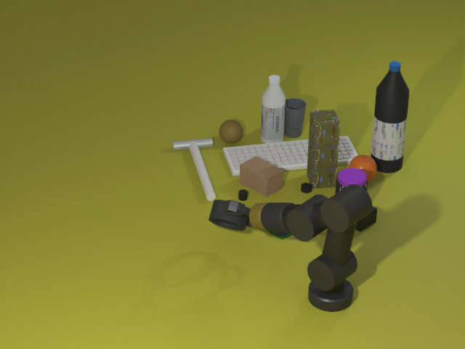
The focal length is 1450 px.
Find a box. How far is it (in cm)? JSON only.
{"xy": [323, 148], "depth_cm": 379.6}
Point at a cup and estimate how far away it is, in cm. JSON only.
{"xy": [294, 117], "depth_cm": 403.3}
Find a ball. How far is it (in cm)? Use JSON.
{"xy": [230, 131], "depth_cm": 400.4}
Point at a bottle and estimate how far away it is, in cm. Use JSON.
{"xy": [390, 121], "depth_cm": 384.5}
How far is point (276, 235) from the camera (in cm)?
366.3
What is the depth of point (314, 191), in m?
3.848
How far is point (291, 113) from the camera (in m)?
4.027
